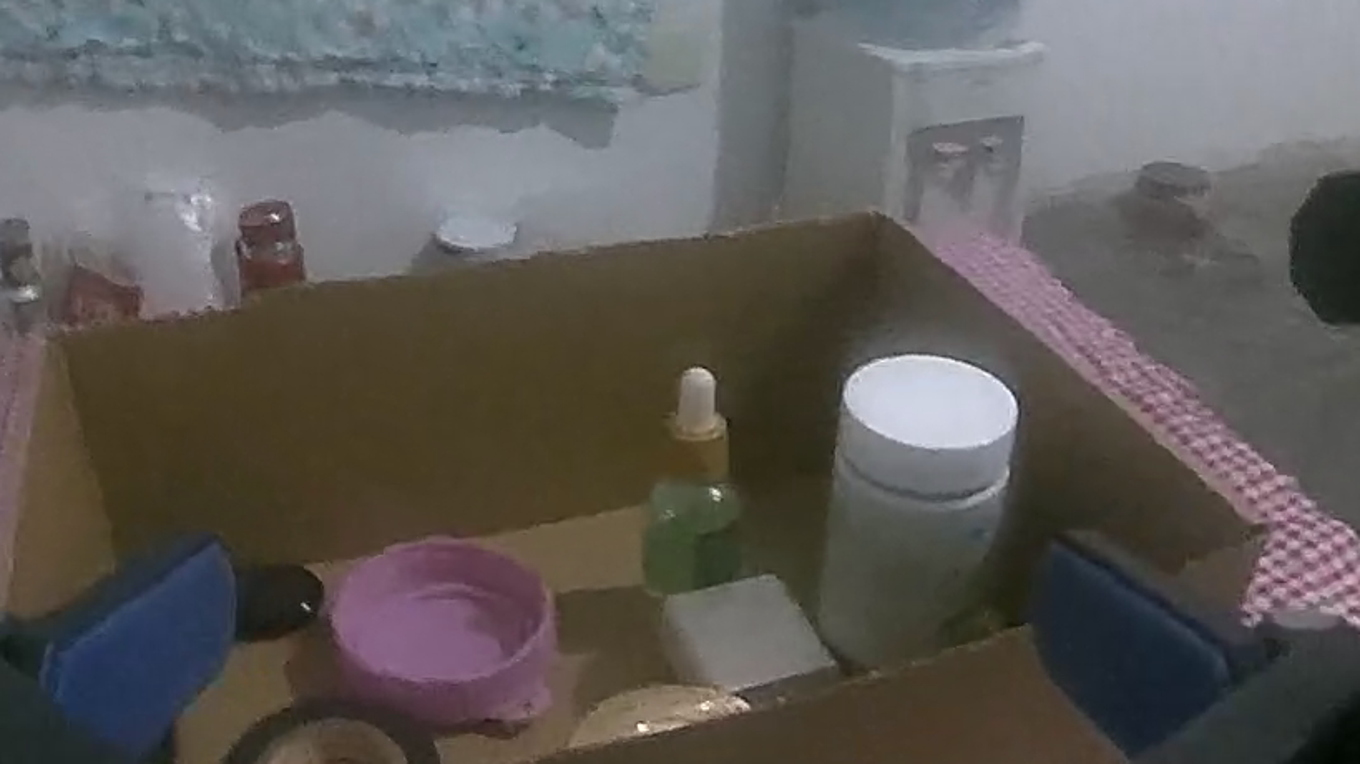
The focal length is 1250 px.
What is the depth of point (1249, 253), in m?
1.992
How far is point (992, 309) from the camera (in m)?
0.395
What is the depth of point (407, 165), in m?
1.595
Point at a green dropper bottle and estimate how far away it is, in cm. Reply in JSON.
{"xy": [694, 500], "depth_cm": 39.1}
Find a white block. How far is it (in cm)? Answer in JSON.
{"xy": [744, 628], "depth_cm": 38.1}
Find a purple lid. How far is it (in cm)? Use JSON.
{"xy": [437, 628], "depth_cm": 39.9}
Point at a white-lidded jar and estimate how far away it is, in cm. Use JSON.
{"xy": [924, 500], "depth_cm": 33.9}
